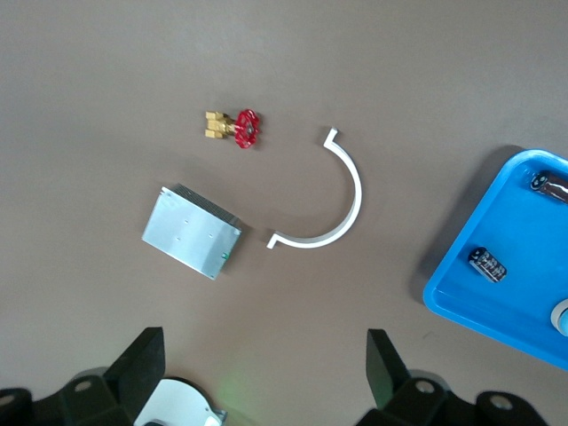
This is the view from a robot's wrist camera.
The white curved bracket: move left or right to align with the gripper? Left.
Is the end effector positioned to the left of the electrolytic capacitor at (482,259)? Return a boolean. True
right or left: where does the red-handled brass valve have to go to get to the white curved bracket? Right.
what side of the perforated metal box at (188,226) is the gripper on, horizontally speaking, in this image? Right.
